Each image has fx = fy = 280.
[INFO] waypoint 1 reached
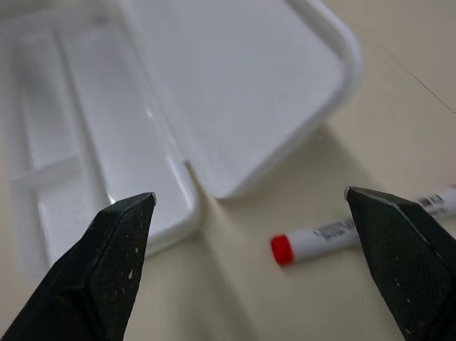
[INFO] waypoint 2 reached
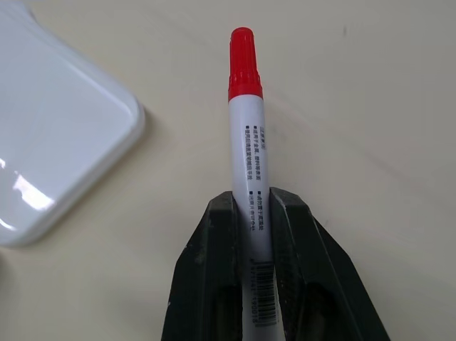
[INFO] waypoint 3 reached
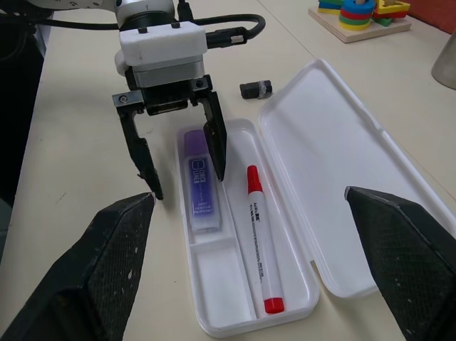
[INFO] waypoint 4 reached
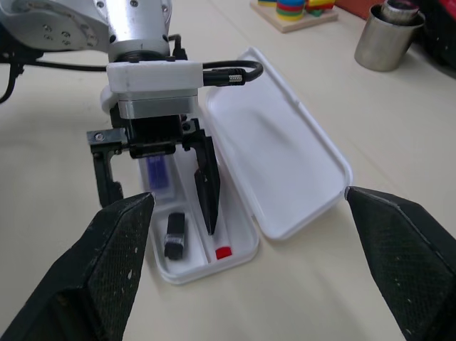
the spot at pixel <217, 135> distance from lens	320 mm
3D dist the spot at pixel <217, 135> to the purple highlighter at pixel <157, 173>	83 mm
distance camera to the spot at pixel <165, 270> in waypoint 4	243 mm
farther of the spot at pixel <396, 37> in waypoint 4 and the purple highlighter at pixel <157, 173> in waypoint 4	the spot at pixel <396, 37> in waypoint 4
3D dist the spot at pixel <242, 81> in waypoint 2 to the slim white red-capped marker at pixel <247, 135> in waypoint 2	21 mm
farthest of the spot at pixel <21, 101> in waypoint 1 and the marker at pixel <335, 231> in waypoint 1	the spot at pixel <21, 101> in waypoint 1
